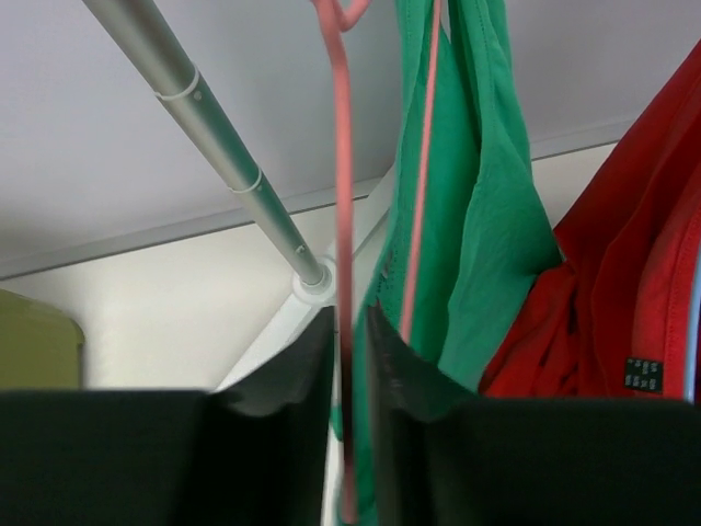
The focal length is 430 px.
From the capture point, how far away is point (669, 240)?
20.8 cm

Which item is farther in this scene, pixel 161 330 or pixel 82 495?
pixel 161 330

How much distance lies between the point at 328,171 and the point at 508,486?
505mm

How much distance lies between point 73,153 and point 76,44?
136 millimetres

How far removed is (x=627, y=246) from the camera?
27.8cm

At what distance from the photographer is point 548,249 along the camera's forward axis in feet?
1.14

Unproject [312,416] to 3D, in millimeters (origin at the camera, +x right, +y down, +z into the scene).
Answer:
(-7, 27, 78)

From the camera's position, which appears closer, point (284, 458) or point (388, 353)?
point (284, 458)

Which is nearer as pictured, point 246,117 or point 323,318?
point 323,318

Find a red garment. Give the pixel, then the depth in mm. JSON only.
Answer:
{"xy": [613, 296], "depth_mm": 293}

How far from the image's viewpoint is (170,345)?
0.51 metres

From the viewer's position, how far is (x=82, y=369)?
0.52 m

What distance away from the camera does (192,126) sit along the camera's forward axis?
20.0cm

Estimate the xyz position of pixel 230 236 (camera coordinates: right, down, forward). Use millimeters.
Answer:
(-153, -41, 540)

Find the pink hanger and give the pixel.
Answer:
[343, 164]

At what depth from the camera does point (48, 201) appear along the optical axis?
0.48 m

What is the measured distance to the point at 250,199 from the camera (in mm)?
270

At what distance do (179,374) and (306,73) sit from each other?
0.36 meters

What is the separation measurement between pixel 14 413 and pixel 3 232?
0.63 metres
